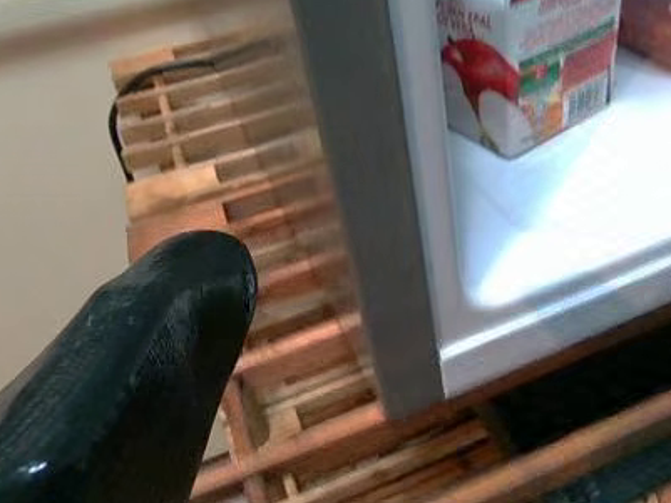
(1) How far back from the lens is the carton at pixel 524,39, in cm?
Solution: approx. 26.0 centimetres
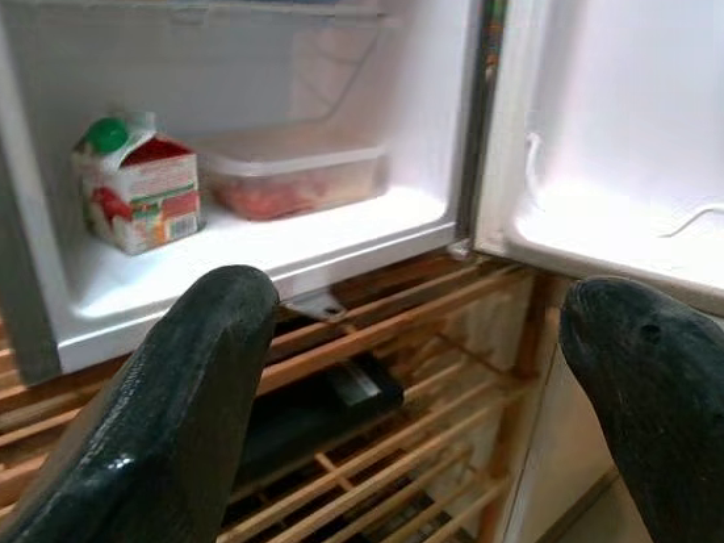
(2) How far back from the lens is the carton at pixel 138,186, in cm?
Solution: approx. 41.7 centimetres
